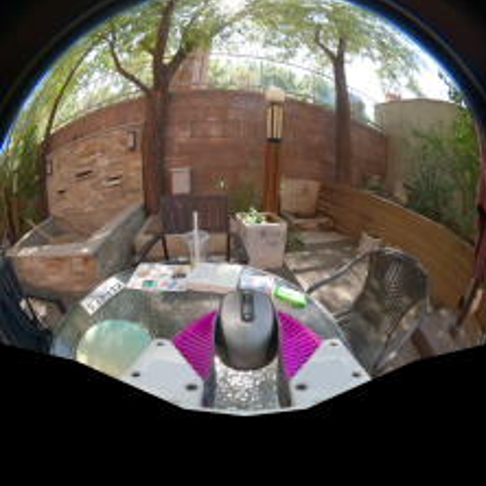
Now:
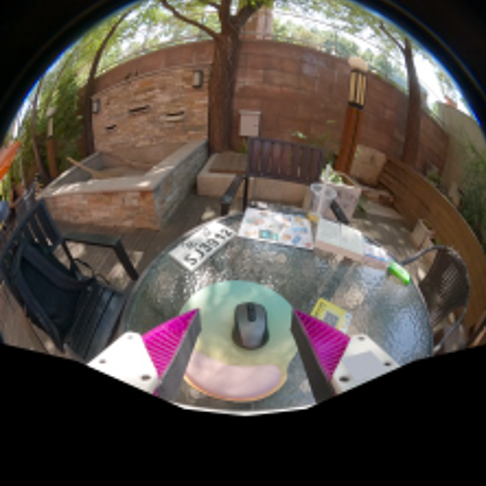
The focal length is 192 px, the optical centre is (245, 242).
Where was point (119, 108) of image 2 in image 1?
[67, 171]
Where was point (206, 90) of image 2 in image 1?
[140, 152]
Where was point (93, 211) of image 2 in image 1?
[49, 275]
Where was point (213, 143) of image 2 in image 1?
[149, 205]
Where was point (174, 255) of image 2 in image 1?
[82, 304]
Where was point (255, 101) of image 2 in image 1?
[184, 157]
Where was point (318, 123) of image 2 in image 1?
[246, 168]
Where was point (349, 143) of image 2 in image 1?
[271, 181]
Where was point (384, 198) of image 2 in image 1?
[323, 224]
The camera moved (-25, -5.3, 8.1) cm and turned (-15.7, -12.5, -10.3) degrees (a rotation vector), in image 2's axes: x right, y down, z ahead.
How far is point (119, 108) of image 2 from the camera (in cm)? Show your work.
Match in image 1: (67, 171)
Lens distortion: too large to triangulate
Estimated depth ≈ 215.5 cm
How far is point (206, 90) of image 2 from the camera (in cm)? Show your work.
Match in image 1: (140, 152)
Lens distortion: too large to triangulate
Estimated depth ≈ 218.0 cm
